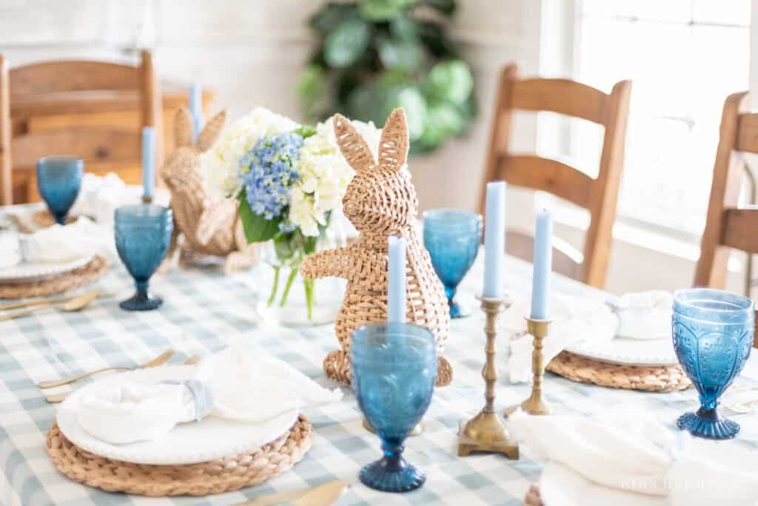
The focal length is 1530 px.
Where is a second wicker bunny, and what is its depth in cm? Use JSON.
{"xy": [369, 256], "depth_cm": 193.5}
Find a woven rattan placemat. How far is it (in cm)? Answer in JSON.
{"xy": [181, 474], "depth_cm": 169.3}
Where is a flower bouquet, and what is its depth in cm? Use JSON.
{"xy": [283, 187], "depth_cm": 213.2}
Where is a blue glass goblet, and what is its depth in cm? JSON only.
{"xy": [392, 395], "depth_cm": 162.6}
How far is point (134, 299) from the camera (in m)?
2.33
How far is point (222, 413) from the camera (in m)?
1.78
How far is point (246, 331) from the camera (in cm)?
220.9
